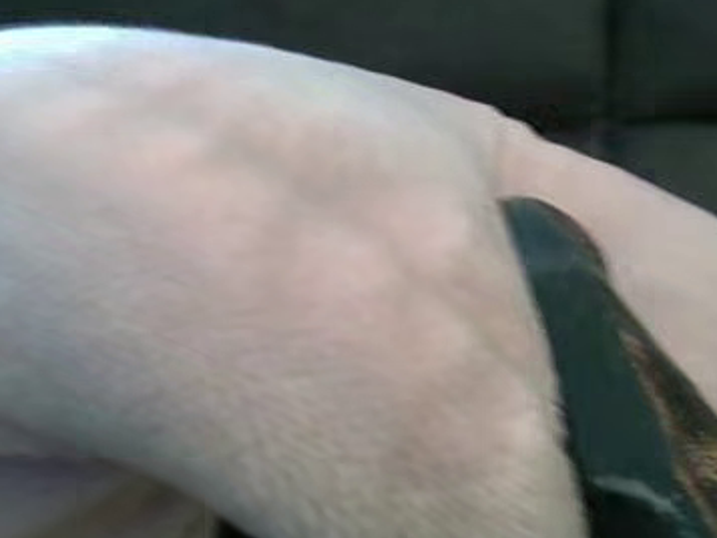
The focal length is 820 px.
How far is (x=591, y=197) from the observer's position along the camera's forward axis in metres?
0.104

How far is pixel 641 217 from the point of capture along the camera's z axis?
10.2 centimetres

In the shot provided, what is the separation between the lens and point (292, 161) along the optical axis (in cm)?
6.1

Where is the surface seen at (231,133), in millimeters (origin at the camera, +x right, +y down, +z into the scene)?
(-10, -10, 62)

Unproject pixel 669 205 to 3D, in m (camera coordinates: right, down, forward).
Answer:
(0.041, -0.008, 0.107)

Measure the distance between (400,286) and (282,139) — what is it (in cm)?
1.5

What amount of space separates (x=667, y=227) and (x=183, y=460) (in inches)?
2.77

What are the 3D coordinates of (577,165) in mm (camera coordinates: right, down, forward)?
(29, -14, 110)

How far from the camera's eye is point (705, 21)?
0.760m

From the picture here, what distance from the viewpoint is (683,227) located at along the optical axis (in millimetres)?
103

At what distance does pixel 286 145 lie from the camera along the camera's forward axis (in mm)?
62

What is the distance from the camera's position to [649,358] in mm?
63

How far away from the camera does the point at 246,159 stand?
0.198ft

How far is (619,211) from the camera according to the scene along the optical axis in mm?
102
